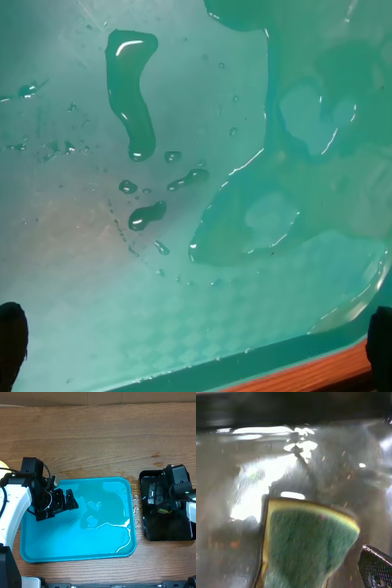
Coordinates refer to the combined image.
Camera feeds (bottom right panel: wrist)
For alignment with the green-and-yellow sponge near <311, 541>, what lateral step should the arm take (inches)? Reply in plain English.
Relative to the jaws, the side-to-side position of the green-and-yellow sponge near <311, 541> is 0.9 in to the right.
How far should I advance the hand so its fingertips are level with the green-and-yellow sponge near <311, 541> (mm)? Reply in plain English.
The green-and-yellow sponge near <311, 541> lies ahead of the gripper tips, along the gripper axis, by 15 mm.
